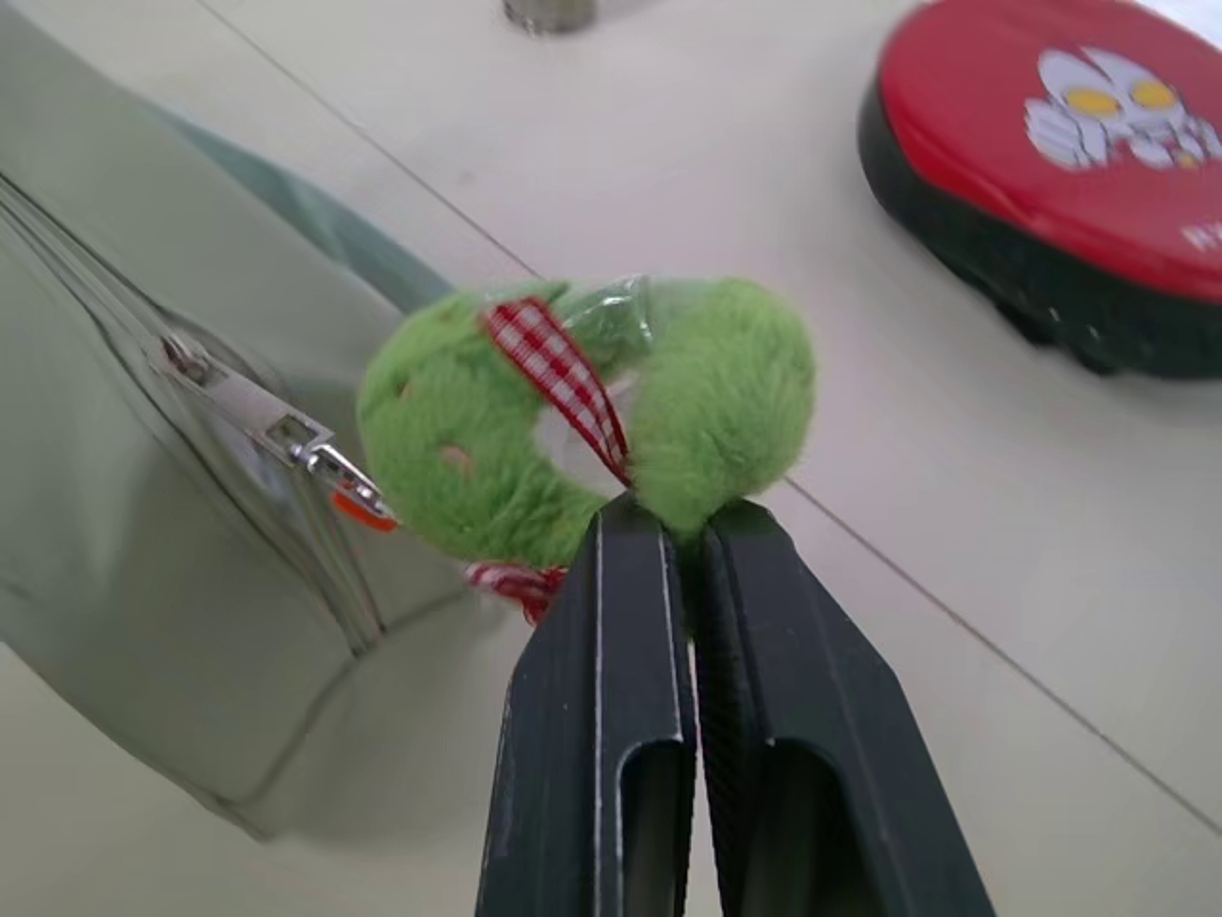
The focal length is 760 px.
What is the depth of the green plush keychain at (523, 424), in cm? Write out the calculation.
True size ≈ 6.4 cm
Edges: (361, 428), (808, 419)
Size in the image = √((808 - 361)² + (428 - 419)²) = 447 px
Distance from the camera = focal length × true size / size in the image = 760 × 6.4 / 447 = 10.9 cm
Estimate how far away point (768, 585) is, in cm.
7.2
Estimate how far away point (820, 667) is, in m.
0.064
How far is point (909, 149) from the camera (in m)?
0.361
